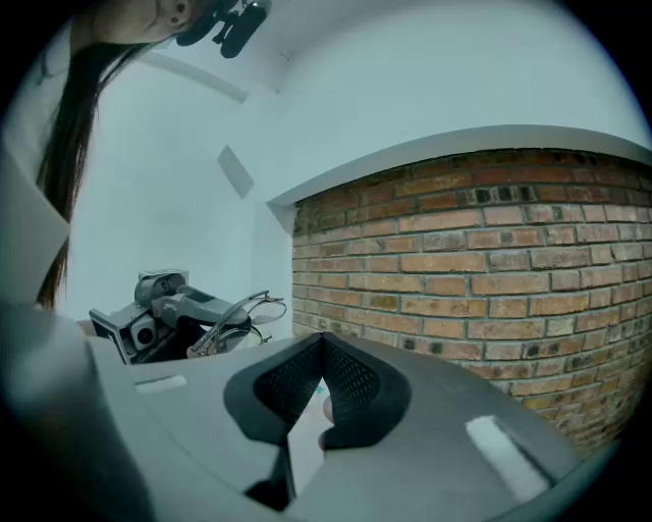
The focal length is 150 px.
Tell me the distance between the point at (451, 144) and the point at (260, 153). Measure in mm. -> 773 mm
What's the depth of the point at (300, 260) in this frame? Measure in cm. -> 69.7 cm
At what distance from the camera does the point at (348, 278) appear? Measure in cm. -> 53.2 cm
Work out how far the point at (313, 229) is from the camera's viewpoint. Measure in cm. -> 66.3 cm
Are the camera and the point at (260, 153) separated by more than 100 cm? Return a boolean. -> false
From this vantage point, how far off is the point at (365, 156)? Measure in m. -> 0.364 m
